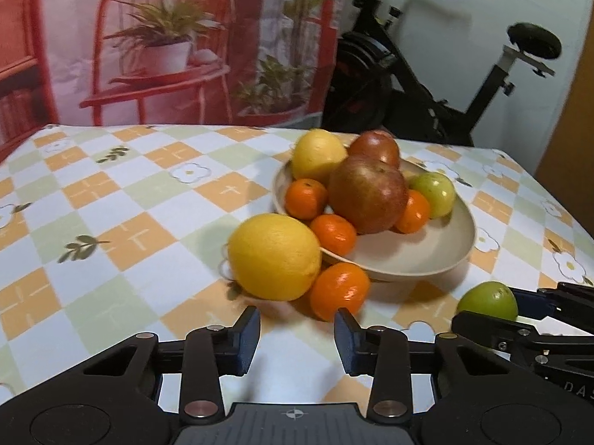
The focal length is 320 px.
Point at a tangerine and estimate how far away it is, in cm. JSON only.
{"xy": [339, 291], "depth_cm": 19.6}
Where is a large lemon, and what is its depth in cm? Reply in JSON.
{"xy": [274, 255], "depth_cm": 19.0}
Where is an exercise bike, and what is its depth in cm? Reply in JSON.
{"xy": [406, 71], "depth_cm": 107.6}
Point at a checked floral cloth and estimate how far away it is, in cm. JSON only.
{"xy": [87, 206], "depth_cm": 27.2}
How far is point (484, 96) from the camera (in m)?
0.908
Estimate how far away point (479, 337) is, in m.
0.160
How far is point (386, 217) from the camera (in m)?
0.240
